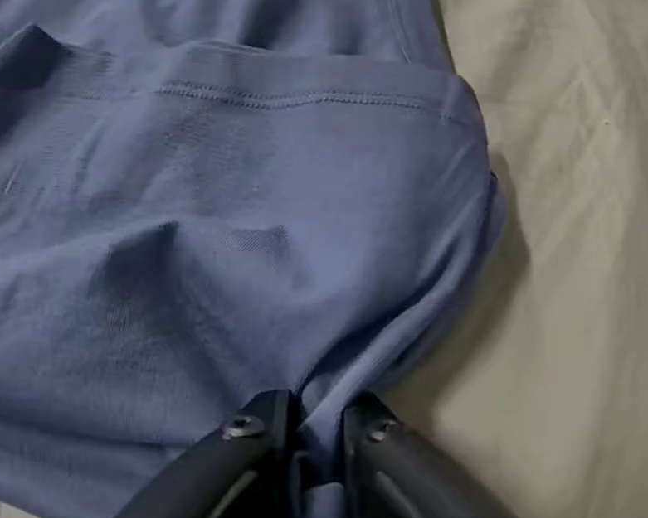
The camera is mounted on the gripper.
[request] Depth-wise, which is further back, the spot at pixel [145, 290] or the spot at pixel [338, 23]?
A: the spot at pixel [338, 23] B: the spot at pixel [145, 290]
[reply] A
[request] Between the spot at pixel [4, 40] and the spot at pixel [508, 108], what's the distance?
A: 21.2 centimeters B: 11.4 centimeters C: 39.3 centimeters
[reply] A
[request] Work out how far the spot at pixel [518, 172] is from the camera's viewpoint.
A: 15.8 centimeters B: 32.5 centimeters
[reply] A
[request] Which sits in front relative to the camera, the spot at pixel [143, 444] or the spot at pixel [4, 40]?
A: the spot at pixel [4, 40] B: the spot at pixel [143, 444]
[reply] B
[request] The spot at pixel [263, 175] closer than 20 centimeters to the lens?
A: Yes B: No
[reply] A
